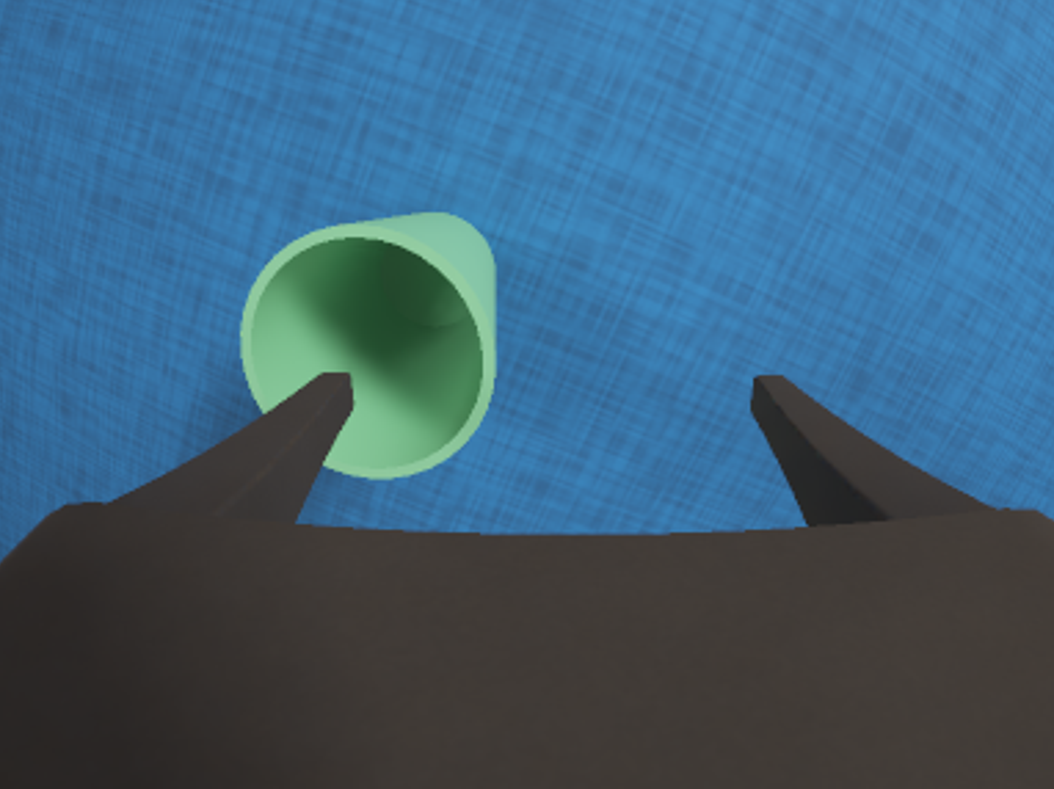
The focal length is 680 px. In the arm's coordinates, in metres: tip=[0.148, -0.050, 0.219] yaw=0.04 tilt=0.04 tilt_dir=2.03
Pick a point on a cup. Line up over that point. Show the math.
Cup: at (382, 335)
Spot straight below the gripper: (559, 258)
Error right in the picture ≈ -0.062 m
Error up in the picture ≈ -0.024 m
Picture right, in the arm's axes = (cos(yaw), sin(yaw)) = (cos(0.04), sin(0.04)) = (0.999, 0.040)
Picture up, in the arm's axes = (-sin(yaw), cos(yaw)) = (-0.040, 0.999)
Move = error right × picture right + error up × picture up = -0.062 × (0.999, 0.040) + (-0.024) × (-0.040, 0.999) = (-0.061, -0.026) m
New position = tip + move = (0.148, -0.050) + (-0.061, -0.026) = (0.087, -0.076) m
Length of the move = √((-0.061)² + (-0.026)²) = 0.066 m
Already lined up (within 0.02 m)? 0.066 ≥ 0.02, so no
